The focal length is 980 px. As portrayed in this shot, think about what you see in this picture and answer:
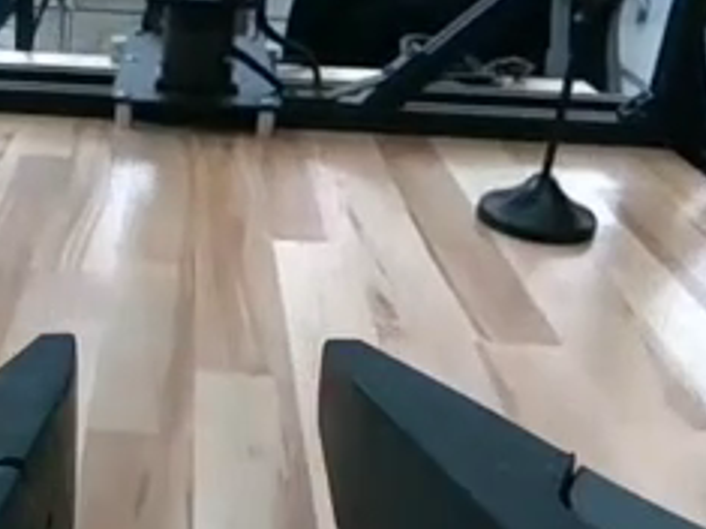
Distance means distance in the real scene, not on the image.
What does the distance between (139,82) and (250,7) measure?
0.103 metres

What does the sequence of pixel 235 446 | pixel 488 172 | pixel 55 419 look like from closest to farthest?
pixel 55 419
pixel 235 446
pixel 488 172

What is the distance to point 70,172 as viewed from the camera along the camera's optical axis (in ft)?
2.049

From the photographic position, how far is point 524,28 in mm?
773

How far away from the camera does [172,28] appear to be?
72.3 centimetres

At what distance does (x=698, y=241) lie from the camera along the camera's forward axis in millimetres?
653

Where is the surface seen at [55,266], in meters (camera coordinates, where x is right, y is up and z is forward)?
(-0.159, -0.001, 0.507)

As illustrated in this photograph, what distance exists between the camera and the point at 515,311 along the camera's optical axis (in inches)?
21.04

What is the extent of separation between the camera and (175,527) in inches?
13.53

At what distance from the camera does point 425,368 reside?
470 mm

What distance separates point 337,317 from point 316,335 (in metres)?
0.023

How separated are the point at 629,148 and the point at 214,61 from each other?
324mm

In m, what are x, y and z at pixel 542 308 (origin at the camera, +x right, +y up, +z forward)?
(0.094, -0.022, 0.542)

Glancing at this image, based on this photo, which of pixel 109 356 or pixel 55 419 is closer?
pixel 55 419

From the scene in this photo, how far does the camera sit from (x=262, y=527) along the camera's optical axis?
1.155ft

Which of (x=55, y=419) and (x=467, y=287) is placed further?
(x=467, y=287)

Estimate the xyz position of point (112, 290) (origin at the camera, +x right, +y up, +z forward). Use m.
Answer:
(-0.124, -0.013, 0.492)

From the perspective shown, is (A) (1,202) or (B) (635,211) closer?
(A) (1,202)

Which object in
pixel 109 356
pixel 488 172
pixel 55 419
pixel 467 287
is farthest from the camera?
pixel 488 172

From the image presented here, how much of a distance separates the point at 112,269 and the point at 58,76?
311 millimetres

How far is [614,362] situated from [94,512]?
266 millimetres

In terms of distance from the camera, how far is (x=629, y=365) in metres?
0.498

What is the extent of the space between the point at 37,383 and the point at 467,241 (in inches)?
20.86
